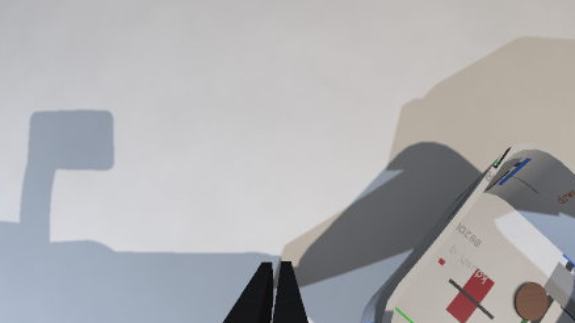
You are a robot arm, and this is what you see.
Q: In this picture, how far from the camera is the coin seen at <531, 301>?
A: 16.0 centimetres.
Q: The spot at pixel <55, 173> or the bin seen at <508, 251>, which one's closer?
A: The bin seen at <508, 251>.
Q: Of the spot at pixel <28, 16> and the spot at pixel <15, 213>, which sits deeper in the scene?
A: The spot at pixel <28, 16>.
Q: What's nearer the camera in this picture, the spot at pixel <326, 212> or the spot at pixel <326, 21>?
A: The spot at pixel <326, 212>.
Q: Relative to the camera, is the spot at pixel <306, 89> nearer than the spot at pixel <352, 221>?
A: Nope.
Q: Could you tell me how far apart the spot at pixel <306, 89> and the bin seen at <508, 251> really are?
A: 13.0 centimetres.
Q: how far apart the spot at pixel <55, 173> and the coin seen at <531, 301>
A: 24.6 centimetres.
